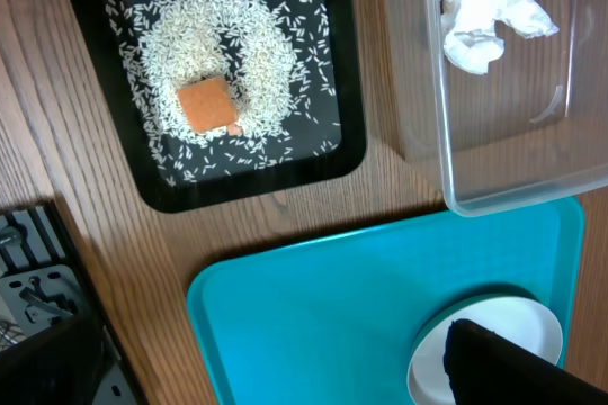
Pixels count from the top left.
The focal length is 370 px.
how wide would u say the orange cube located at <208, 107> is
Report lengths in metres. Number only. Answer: 0.036
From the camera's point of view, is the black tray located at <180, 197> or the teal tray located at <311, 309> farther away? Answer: teal tray
